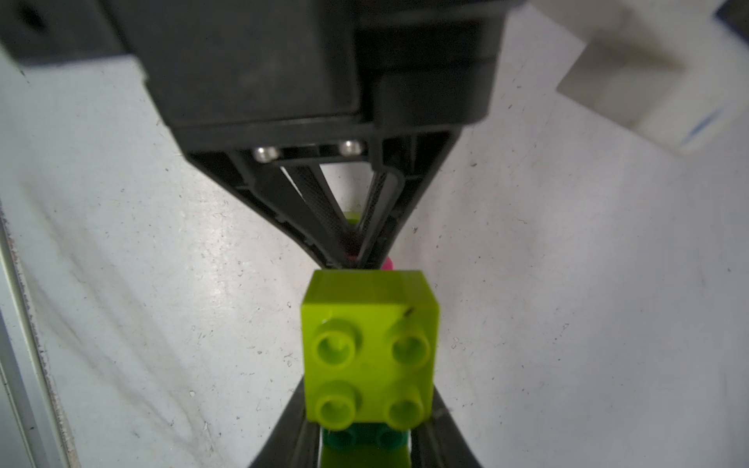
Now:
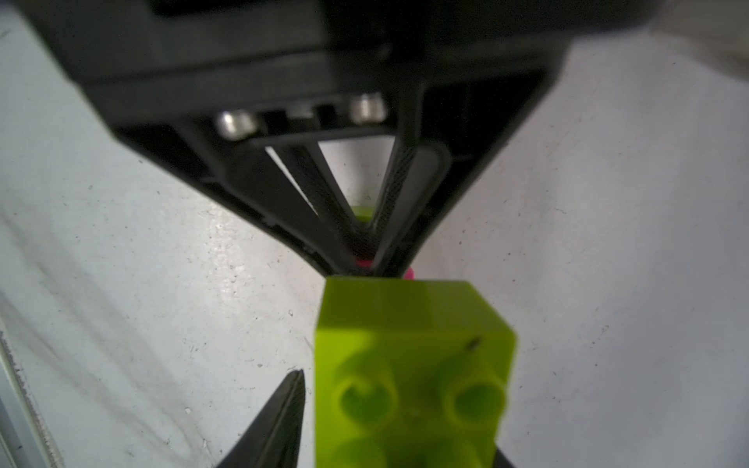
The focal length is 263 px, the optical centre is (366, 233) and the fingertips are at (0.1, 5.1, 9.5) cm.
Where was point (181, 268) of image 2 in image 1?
[195, 262]
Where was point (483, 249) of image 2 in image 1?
[457, 252]
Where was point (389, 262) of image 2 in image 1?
[369, 254]
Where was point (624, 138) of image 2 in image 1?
[574, 162]
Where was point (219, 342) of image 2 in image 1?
[224, 329]
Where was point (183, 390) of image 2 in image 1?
[190, 374]
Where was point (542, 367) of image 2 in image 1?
[511, 360]
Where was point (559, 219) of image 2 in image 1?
[521, 228]
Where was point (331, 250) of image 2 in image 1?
[325, 243]
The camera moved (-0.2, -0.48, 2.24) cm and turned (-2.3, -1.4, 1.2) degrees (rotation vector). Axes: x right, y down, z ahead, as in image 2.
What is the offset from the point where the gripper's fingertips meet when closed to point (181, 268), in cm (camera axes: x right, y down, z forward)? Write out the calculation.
Match in image 1: (195, 262)
Lens distortion: small
With the camera's turn undone = (195, 262) rotated by (2.3, 1.4, -1.2) degrees = (205, 254)
Shift in x = 205 - 181 = 24 px
Pixels from centre = 205 - 366 = -161 px
Depth = (focal length * move right - pixels from centre * move ahead) / shift = (263 * (-0.2) - (-161) * 2.24) / 24 = (-52.6 - (-360.64)) / 24 = 308.04 / 24 = 12.8 cm
Right of the camera = (x - centre x) * depth / focal length = (181 - 366) * 12.8 / 263 = -9.0 cm
Down from the camera = (y - centre y) * depth / focal length = (268 - 233) * 12.8 / 263 = 1.7 cm
From the fingertips = (right, down, depth) - fingertips = (-9.0, 1.7, 12.8) - (0.1, 5.1, 9.5) = (-9.1, -3.4, 3.3) cm
Would the fingertips close on that exact spot? no
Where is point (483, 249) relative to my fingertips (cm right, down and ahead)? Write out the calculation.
Match in image 1: (457, 252)
Lens distortion: small
With the camera's turn undone = (457, 252) rotated by (2.3, 1.4, -1.2) degrees = (464, 240)
Shift in x = 464 - 483 = -19 px
Pixels from centre = 464 - 366 = 98 px
Depth = (focal length * move right - pixels from centre * move ahead) / shift = (263 * (-0.2) - 98 * 2.24) / (-19) = (-52.6 - 219.52) / (-19) = -272.12 / (-19) = 14.3 cm
Right of the camera = (x - centre x) * depth / focal length = (483 - 366) * 14.3 / 263 = 6.4 cm
Down from the camera = (y - centre y) * depth / focal length = (249 - 233) * 14.3 / 263 = 0.9 cm
From the fingertips = (right, down, depth) - fingertips = (6.4, 0.9, 14.3) - (0.1, 5.1, 9.5) = (6.3, -4.2, 4.8) cm
Would the fingertips close on that exact spot? no
